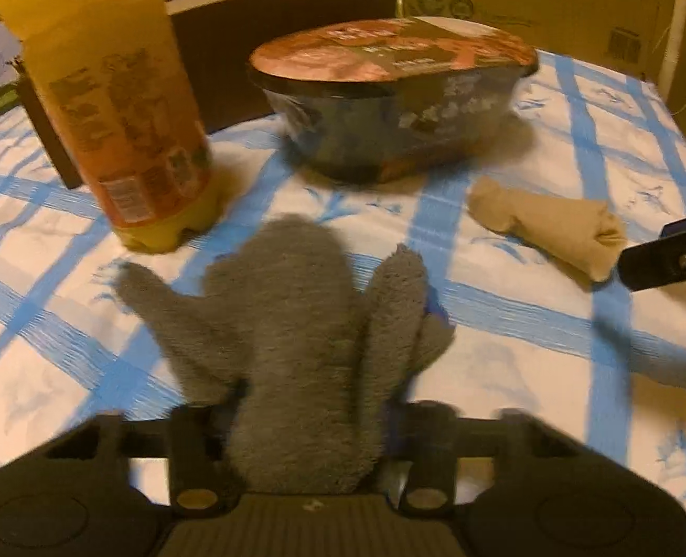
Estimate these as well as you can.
1. Tell me the distance from the viewpoint to the orange juice bottle at pixel (112, 102).
around 6.1 in
2. Tell me the distance from the viewpoint to the surface at (194, 119).
around 8.2 in
3. Tell me the distance from the viewpoint to the surface at (84, 281).
around 8.6 in
4. Tell me the distance from the viewpoint to the surface at (14, 383).
around 6.6 in
